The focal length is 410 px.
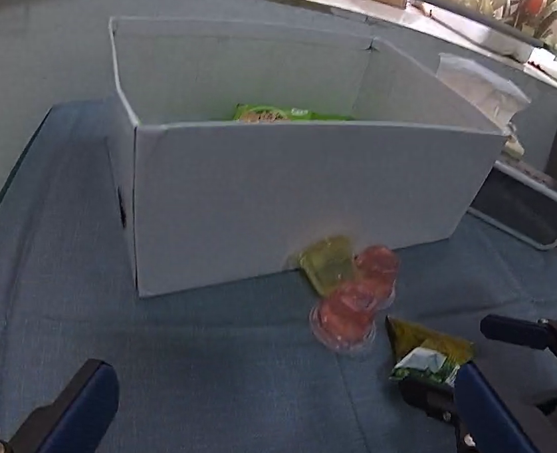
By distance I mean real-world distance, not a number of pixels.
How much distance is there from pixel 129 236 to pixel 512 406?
20.7cm

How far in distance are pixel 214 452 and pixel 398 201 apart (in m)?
0.207

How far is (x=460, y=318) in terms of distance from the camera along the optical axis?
0.956 feet

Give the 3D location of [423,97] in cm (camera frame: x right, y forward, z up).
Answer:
(14.1, 37.1, 12.8)

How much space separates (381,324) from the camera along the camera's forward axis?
27.2 cm

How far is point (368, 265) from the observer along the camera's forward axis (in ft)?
0.915

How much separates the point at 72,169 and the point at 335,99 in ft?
0.951

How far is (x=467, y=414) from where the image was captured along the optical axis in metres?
0.094

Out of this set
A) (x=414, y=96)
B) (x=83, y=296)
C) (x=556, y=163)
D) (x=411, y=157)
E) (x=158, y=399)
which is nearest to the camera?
(x=158, y=399)

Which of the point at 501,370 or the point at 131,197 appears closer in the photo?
the point at 131,197

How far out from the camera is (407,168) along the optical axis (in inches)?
10.43

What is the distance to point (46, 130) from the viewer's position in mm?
365

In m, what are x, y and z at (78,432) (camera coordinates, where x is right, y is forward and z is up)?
(-0.048, 0.080, -0.049)

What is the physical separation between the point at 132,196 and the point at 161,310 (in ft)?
0.270

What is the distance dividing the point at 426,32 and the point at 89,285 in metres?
0.542

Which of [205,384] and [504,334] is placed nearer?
[205,384]

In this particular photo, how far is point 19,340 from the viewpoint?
20.0 centimetres

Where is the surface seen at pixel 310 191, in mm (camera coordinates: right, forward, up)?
(19, 242, 21)

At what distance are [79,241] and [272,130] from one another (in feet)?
0.542

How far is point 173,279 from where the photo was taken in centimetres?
24.6

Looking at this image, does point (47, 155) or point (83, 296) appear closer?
point (83, 296)

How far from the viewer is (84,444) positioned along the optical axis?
0.082m

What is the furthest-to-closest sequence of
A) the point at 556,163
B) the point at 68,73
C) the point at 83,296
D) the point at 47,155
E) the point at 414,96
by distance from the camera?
the point at 556,163 > the point at 68,73 > the point at 414,96 > the point at 47,155 > the point at 83,296
